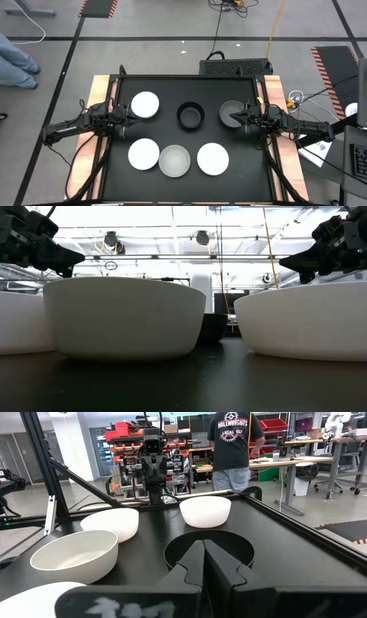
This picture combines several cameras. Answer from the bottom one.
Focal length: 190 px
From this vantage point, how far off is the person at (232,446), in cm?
Approximately 150.1 centimeters.
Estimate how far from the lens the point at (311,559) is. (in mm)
Roughly 369 millimeters.
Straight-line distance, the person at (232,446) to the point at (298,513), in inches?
69.0 inches
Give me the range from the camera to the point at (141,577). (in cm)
It's about 36.6 centimeters away.
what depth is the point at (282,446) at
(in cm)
The camera is 297.9 centimeters from the point at (282,446).
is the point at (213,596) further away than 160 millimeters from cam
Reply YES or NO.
NO
